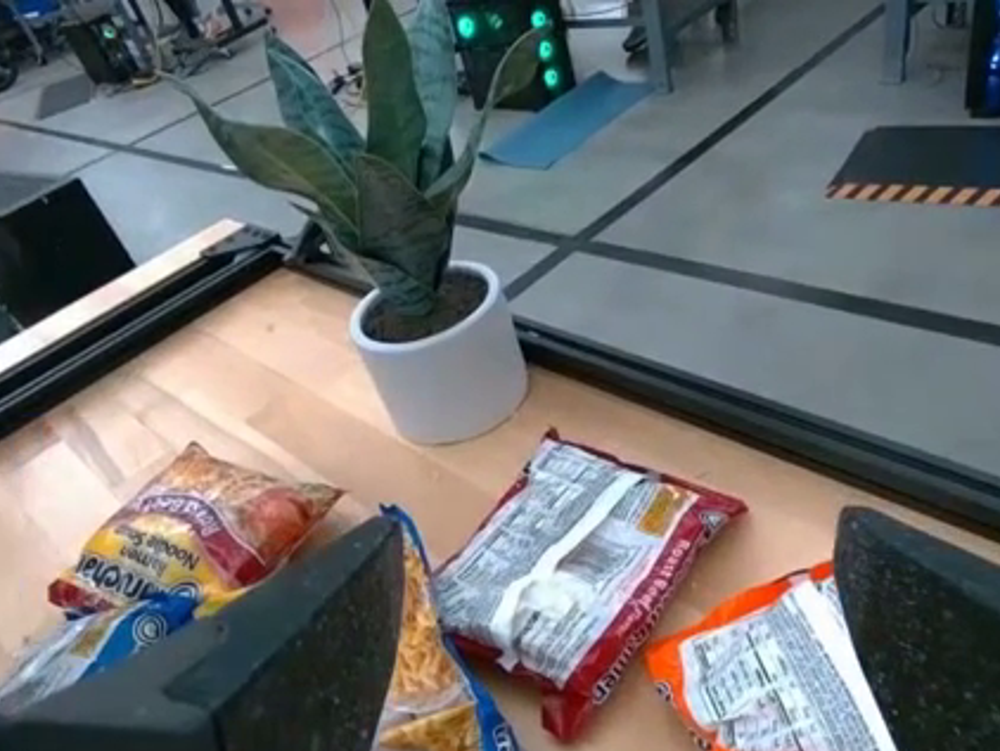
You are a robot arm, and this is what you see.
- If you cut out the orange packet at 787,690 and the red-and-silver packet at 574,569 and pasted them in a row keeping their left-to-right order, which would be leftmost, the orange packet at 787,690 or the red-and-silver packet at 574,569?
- the red-and-silver packet
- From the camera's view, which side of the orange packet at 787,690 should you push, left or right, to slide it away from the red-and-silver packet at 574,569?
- left
